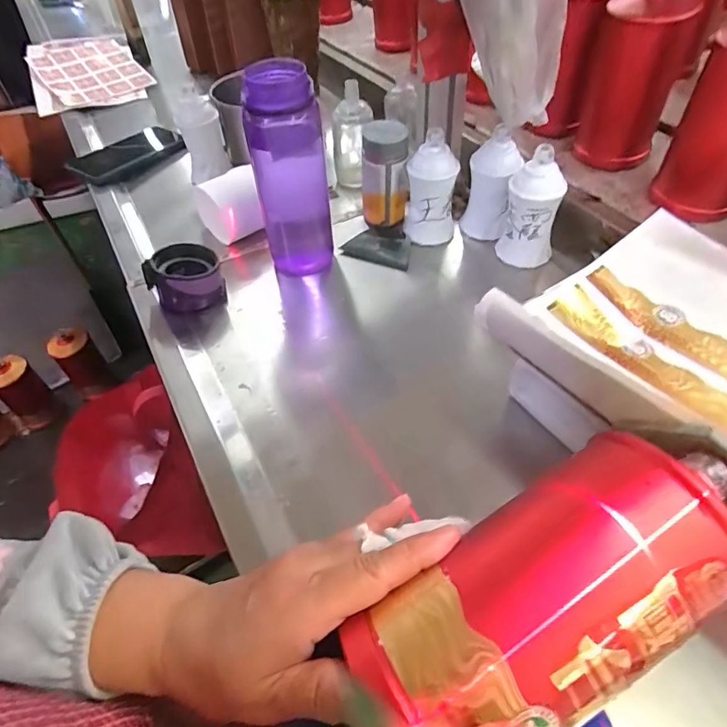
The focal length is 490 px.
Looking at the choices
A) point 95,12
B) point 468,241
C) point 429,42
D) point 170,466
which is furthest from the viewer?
point 95,12

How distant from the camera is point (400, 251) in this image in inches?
22.47

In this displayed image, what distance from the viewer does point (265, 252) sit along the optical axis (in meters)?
0.579

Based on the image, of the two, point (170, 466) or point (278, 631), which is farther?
point (170, 466)

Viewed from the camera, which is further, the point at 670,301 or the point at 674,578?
the point at 670,301

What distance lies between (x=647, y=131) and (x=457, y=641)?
614 millimetres

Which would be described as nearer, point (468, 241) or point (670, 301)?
point (670, 301)

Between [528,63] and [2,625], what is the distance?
1.696 ft

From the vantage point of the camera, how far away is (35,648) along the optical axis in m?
0.231

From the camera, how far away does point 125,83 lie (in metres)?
0.912

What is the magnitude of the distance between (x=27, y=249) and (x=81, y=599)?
194.5 cm

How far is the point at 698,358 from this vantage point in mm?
380

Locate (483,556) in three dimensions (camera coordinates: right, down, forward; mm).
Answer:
(55, 89, 226)

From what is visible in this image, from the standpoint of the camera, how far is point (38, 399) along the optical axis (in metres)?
1.119

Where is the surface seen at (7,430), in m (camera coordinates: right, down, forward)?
(-0.800, 0.151, 1.108)

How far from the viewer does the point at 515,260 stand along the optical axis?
54.0cm

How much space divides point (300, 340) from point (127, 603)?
41.1 centimetres

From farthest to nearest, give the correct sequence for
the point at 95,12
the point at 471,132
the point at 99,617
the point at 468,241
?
the point at 95,12 > the point at 471,132 > the point at 468,241 > the point at 99,617

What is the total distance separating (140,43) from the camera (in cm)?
99.2

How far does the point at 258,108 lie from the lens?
41.6 centimetres

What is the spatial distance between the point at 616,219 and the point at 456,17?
0.270m

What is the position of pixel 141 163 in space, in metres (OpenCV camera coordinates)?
(-0.322, -0.291, 0.715)

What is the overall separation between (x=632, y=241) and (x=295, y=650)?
43.2 centimetres
